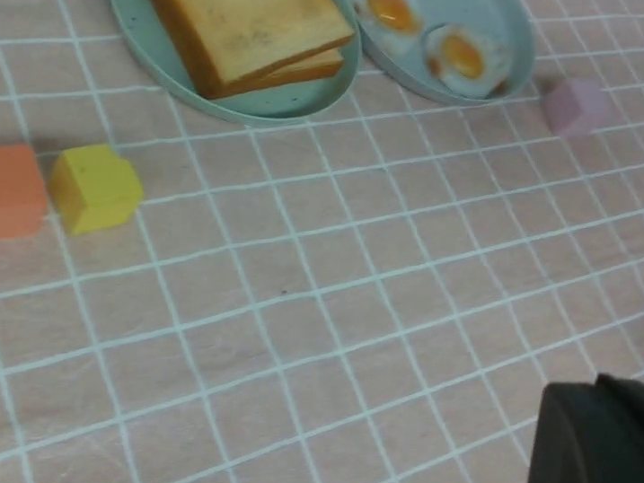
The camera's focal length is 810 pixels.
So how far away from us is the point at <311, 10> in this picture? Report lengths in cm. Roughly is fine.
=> About 55 cm.
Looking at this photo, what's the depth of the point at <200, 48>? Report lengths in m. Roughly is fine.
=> About 0.50 m.
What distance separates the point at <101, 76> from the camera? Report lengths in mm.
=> About 490 mm.
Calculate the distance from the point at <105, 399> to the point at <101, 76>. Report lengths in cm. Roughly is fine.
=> About 20 cm.
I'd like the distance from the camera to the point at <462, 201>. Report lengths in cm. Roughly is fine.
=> About 60 cm.
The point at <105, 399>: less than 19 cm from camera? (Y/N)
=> N.
